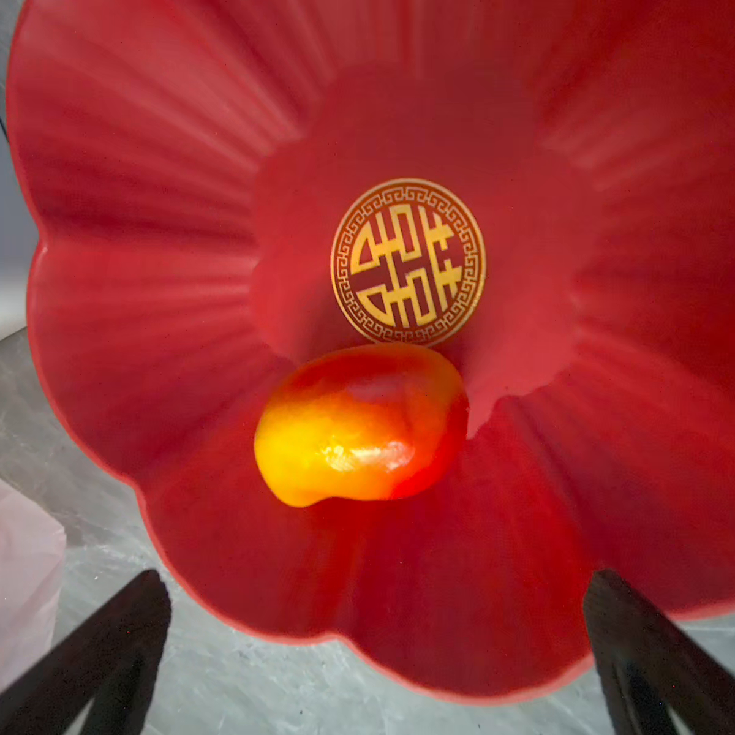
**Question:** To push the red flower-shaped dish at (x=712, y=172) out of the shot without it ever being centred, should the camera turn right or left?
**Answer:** Left.

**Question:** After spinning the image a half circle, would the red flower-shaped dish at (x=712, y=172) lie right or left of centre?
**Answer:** Left.

